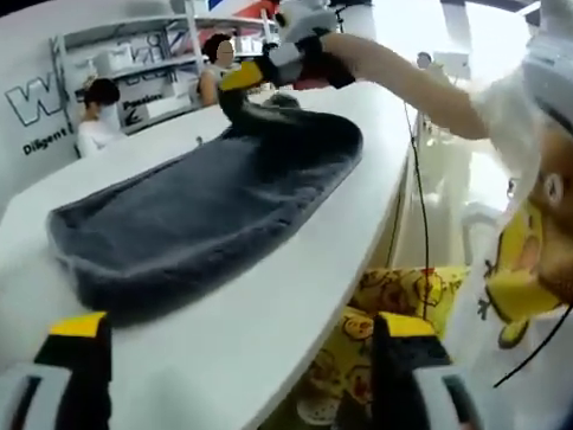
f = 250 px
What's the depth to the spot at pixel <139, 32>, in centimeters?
It's roughly 223.7 centimeters from the lens.

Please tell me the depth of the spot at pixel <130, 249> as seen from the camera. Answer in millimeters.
Close to 218 millimeters.

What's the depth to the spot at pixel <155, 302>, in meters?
I'd estimate 0.164 meters.

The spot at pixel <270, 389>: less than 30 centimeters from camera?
Yes

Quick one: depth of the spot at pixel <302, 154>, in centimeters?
38.7 centimeters.

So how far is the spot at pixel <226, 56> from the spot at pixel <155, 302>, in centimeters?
Around 218.2 centimeters, point to point.

